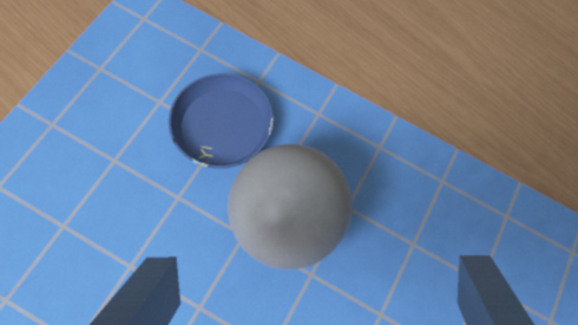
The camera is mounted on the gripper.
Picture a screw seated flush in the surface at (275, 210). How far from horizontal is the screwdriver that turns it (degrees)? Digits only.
67
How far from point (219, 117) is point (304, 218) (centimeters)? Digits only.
11.1
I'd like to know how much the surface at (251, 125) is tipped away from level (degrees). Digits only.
0
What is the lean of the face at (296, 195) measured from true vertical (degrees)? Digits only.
82
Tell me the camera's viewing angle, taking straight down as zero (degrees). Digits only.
18
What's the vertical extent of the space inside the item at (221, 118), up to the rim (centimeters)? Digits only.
1.1
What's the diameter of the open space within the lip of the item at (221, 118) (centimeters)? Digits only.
6.0
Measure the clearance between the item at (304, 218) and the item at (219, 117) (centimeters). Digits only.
1.2
